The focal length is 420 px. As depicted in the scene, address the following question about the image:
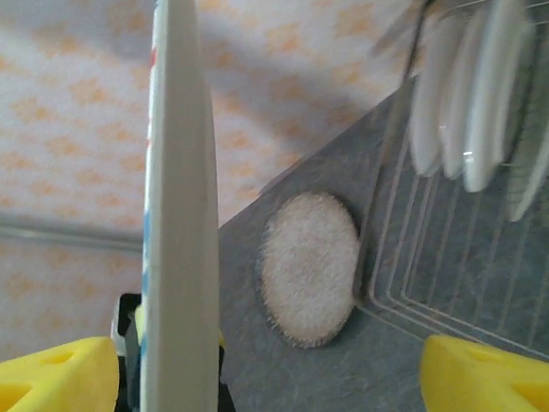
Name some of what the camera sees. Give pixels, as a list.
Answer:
- round brown-speckled plate [542, 123]

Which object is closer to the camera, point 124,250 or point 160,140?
point 160,140

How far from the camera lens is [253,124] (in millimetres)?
693

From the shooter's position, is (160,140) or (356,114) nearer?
(160,140)

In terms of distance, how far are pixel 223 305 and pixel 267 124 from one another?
1.484 feet

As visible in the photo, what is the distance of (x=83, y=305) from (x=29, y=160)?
34.2 centimetres

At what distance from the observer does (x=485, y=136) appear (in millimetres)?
358

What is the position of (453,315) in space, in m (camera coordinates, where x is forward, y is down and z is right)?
(0.527, 0.139, 0.226)

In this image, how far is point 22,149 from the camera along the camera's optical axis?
2.173ft

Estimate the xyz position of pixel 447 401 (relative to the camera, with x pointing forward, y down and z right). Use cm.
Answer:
(8.2, 3.8, 3.4)

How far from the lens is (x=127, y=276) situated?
96.4cm

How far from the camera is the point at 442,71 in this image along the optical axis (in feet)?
1.341

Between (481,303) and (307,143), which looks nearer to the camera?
(481,303)

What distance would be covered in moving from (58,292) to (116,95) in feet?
1.589

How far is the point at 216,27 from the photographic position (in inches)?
20.24

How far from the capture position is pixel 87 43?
505 millimetres

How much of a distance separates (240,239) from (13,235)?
0.471 m

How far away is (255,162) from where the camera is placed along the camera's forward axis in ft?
2.608
